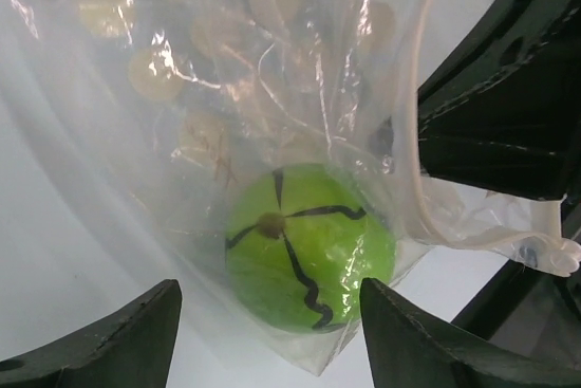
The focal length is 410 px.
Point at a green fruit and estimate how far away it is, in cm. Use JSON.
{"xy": [307, 247], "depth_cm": 15.9}
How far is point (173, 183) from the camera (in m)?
0.212
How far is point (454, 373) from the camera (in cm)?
7.3
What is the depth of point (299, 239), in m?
0.159
